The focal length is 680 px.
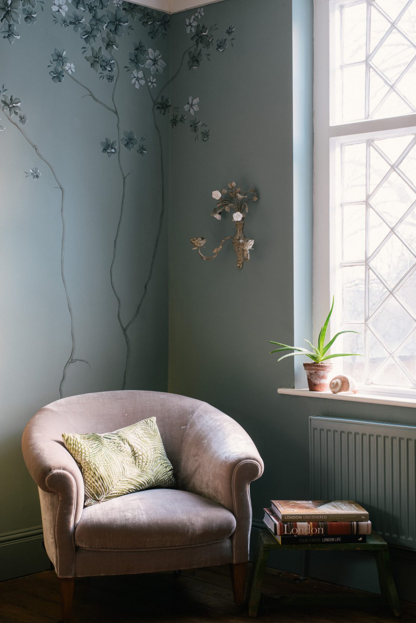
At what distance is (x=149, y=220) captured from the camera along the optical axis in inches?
133

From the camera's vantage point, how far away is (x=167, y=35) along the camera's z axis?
343 cm

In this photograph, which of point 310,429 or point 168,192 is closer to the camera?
point 310,429

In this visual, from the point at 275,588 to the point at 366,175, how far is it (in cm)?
179

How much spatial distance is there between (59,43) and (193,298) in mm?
1329

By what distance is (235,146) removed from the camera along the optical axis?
125 inches

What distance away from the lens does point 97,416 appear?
9.40ft

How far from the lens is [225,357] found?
10.6ft

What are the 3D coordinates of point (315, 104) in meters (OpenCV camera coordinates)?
(0.49, -0.94, 3.06)

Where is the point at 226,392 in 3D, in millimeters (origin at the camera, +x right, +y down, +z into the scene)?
(90, 386, 3222)

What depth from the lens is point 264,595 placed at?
8.47 feet

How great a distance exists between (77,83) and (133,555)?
205cm

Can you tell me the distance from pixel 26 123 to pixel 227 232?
102 cm

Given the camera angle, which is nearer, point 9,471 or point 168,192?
point 9,471

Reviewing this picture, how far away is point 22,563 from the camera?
2908 millimetres

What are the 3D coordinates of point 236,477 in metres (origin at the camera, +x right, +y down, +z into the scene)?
(0.10, 0.60, 2.46)

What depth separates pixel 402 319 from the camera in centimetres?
284

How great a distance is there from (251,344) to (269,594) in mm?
1077

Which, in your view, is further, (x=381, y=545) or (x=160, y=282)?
(x=160, y=282)

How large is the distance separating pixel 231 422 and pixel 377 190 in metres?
1.17

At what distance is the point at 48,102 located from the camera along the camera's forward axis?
2981mm
